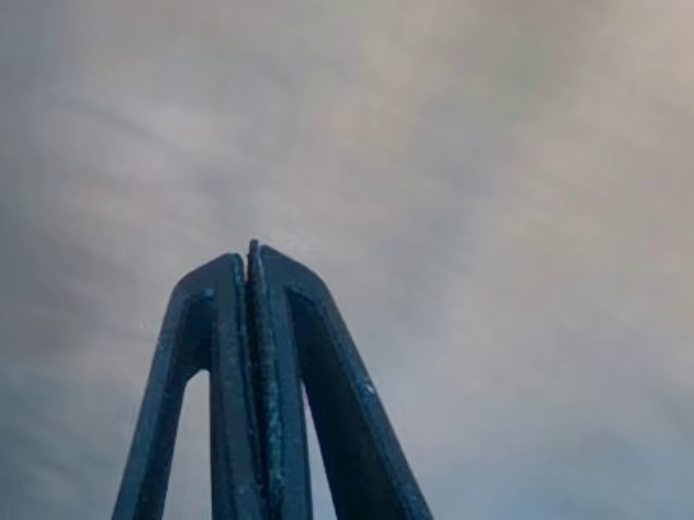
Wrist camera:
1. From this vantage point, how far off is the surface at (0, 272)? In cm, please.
The z-distance from the camera to the surface at (0, 272) is 45.0 cm.
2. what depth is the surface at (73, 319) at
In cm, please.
The distance from the camera to the surface at (73, 319) is 47.1 cm.
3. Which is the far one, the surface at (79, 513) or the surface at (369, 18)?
Measured from the camera, the farther of the surface at (79, 513) and the surface at (369, 18) is the surface at (79, 513).
